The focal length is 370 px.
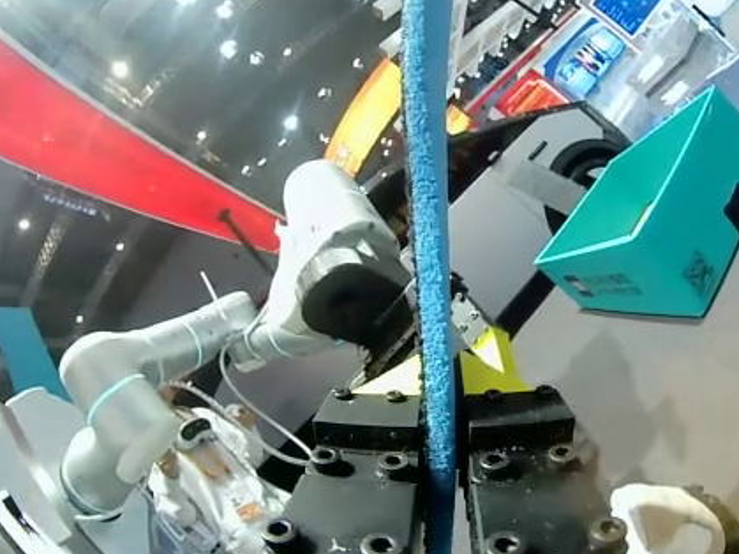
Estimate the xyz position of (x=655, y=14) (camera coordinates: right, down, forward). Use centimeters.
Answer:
(469.1, -436.8, 375.6)

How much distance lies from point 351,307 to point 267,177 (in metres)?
7.306

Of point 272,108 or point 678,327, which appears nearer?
point 678,327

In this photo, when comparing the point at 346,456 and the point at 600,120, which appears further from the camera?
the point at 600,120

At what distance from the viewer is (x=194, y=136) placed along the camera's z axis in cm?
541.2

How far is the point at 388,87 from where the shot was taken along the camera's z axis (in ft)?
21.495

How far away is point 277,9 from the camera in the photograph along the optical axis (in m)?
4.576

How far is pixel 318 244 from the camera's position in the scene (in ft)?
1.162

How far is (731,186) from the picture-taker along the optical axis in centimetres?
28.9

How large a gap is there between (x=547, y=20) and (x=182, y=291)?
370.27 inches

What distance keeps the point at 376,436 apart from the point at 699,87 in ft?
20.424

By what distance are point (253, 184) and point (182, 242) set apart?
1.811 meters

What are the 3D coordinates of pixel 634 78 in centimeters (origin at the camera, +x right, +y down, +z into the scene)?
(450.2, -337.4, 460.6)

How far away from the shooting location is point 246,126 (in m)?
5.922

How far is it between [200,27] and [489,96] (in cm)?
557.4

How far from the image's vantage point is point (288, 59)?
5400 millimetres

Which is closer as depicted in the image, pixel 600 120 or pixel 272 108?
pixel 600 120

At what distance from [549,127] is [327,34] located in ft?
15.437

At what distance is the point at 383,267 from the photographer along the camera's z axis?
0.297 metres

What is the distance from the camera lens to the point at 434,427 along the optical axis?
0.080 m

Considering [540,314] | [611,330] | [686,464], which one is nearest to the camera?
[686,464]

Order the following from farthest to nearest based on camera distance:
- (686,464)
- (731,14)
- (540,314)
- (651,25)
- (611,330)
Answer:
(651,25) → (731,14) → (540,314) → (611,330) → (686,464)

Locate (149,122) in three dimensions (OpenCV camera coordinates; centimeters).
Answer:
(-351.8, -213.0, 469.2)
